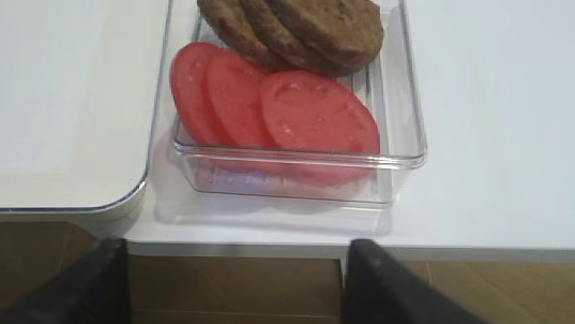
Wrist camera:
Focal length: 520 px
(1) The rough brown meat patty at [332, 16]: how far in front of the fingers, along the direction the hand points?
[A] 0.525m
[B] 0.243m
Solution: B
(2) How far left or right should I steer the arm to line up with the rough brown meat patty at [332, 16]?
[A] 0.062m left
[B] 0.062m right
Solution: B
